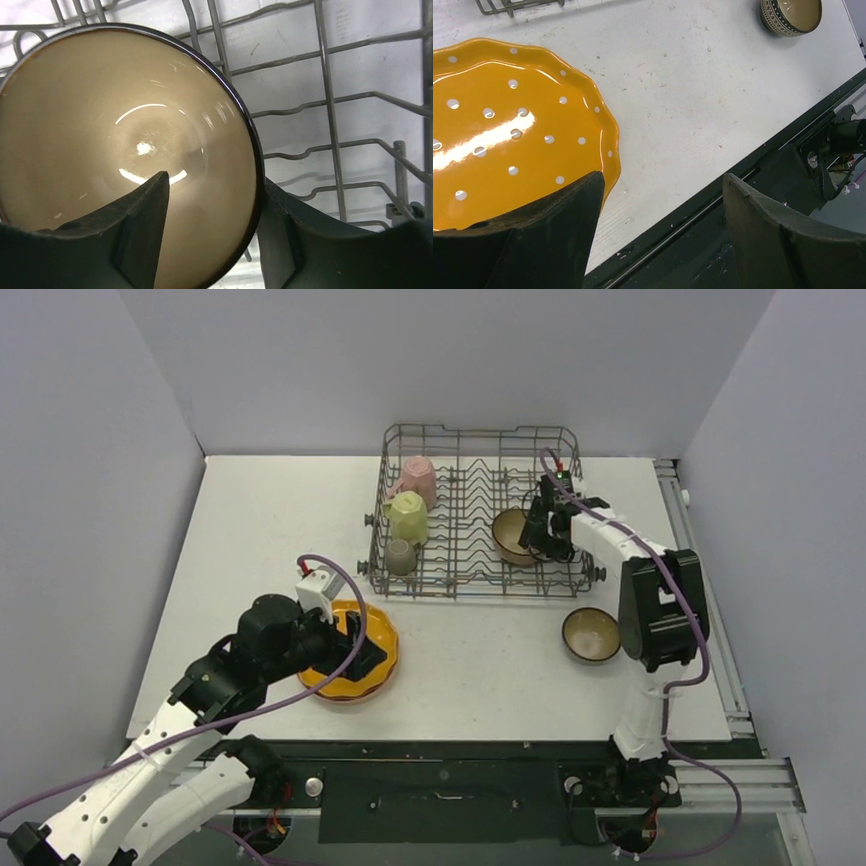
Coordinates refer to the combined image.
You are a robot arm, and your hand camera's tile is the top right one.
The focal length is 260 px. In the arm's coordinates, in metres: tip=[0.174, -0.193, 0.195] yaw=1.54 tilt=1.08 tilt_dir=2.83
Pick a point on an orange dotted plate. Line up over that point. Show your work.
Orange dotted plate: pixel (497, 138)
Spot straight below the gripper: (598, 178)
Offset right in the image ≈ -0.100 m
Offset up in the image ≈ 0.033 m
Image right, in the arm's axes = (cos(yaw), sin(yaw)) = (cos(1.54), sin(1.54)) = (0.031, 1.000)
Image up, in the arm's axes = (-sin(yaw), cos(yaw)) = (-1.000, 0.031)
Move = offset right × image right + offset up × image up = -0.100 × (0.031, 1.000) + 0.033 × (-1.000, 0.031) = (-0.036, -0.099) m
Target = tip + move = (0.174, -0.193) + (-0.036, -0.099) = (0.138, -0.292) m
Length of the move = √((-0.036)² + (-0.099)²) = 0.105 m
Lined up before the move (within 0.02 m)? 0.105 ≥ 0.02, so no
